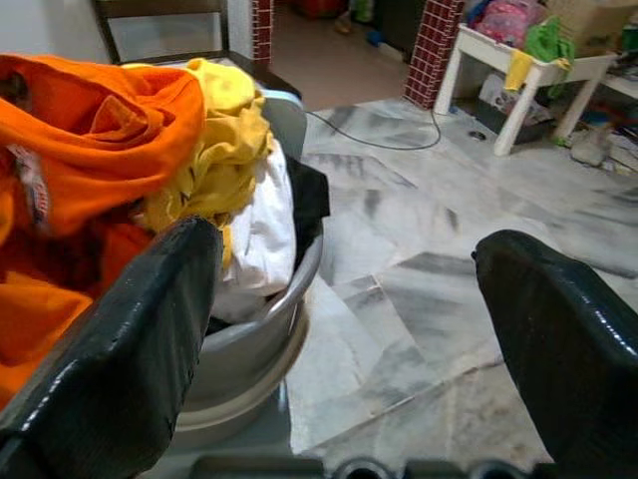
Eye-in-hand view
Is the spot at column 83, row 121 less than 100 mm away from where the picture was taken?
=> no
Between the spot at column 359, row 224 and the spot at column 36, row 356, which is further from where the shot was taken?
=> As for the spot at column 36, row 356 and the spot at column 359, row 224, the farther away is the spot at column 359, row 224.
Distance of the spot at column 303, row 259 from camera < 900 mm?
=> yes
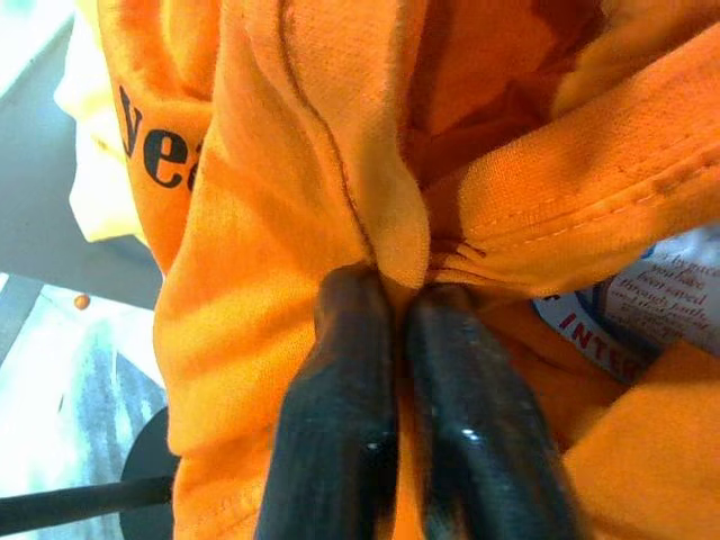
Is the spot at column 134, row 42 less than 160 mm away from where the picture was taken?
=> yes
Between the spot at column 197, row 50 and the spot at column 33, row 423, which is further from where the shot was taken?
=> As for the spot at column 33, row 423 and the spot at column 197, row 50, the farther away is the spot at column 33, row 423.
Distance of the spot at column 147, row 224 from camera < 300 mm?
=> yes
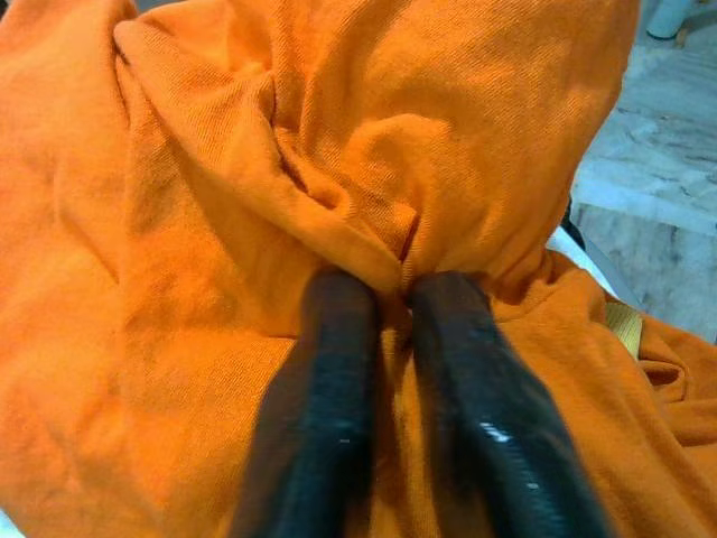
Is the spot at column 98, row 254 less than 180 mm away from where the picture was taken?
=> yes
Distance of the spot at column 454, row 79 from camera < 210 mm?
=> yes
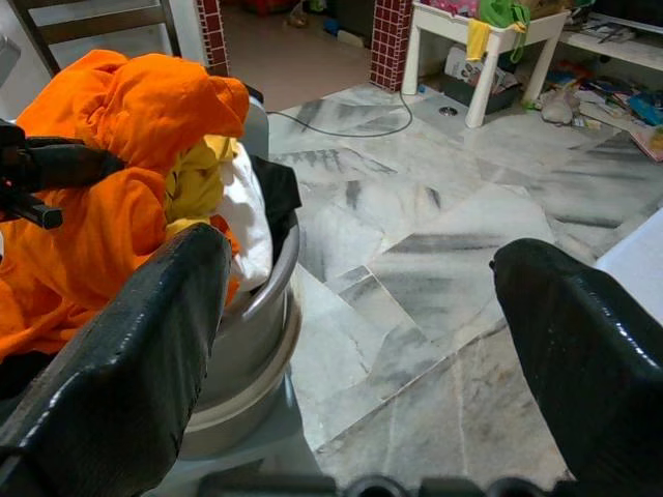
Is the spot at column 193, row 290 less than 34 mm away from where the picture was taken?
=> no
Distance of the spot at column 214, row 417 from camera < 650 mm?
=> yes
